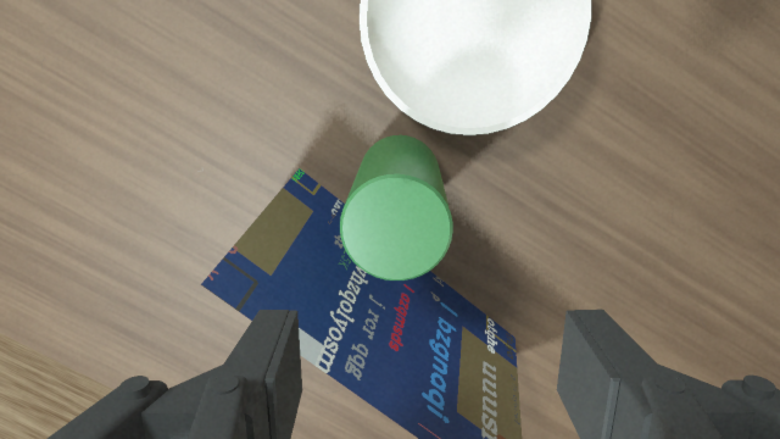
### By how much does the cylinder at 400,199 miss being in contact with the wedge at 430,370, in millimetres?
10 millimeters

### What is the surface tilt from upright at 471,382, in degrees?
12 degrees

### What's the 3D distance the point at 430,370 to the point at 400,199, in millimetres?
84 millimeters

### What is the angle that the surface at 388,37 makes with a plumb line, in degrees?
44 degrees

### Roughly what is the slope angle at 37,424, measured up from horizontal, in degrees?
90 degrees

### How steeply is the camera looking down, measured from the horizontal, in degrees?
72 degrees

